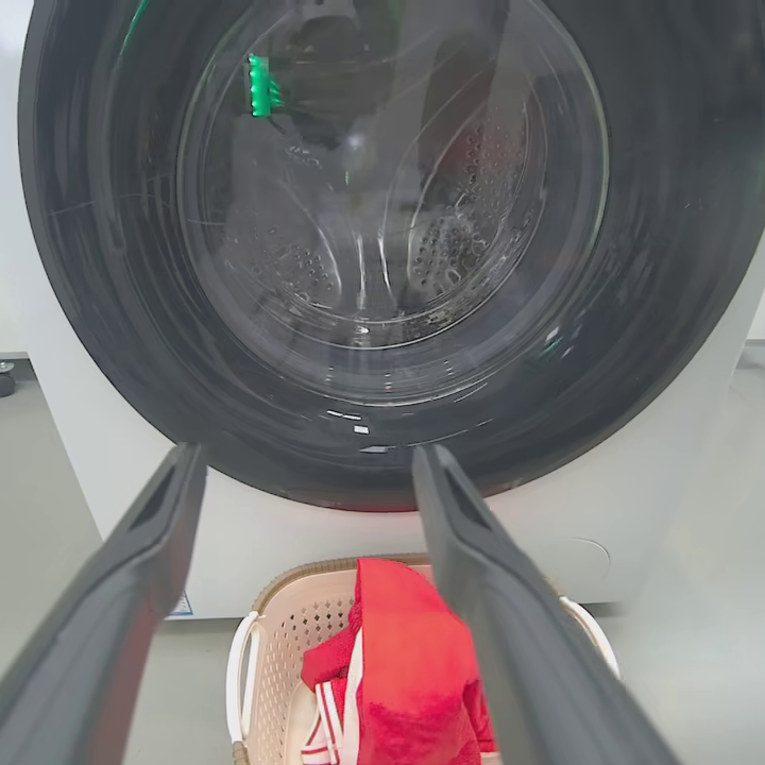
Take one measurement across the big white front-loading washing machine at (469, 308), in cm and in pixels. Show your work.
Actual size: about 56.6 cm
Opposite edges: (18, 308), (753, 308)
Size in pixels = 753 - 18 = 735 px
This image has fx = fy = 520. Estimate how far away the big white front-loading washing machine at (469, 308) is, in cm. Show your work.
Distance from the camera = focal length * actual size / size in pixels = 520 * 56.6 / 735 = 40.0 cm
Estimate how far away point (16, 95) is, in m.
0.321
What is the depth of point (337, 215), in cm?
39.1
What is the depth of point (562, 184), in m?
0.359
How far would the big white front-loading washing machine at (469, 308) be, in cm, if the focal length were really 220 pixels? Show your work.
Distance from the camera = focal length * actual size / size in pixels = 220 * 56.6 / 735 = 16.9 cm
